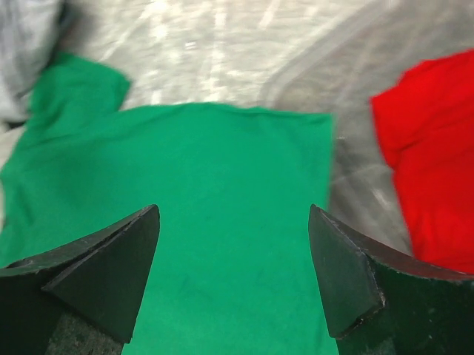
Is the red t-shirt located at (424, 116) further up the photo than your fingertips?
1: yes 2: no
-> 1
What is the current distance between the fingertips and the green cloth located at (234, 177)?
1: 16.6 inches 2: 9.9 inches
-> 2
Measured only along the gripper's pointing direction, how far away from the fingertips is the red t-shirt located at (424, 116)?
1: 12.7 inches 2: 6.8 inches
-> 2
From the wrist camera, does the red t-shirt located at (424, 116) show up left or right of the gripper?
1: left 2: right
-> 2
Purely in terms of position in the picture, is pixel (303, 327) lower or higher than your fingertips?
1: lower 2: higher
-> 1
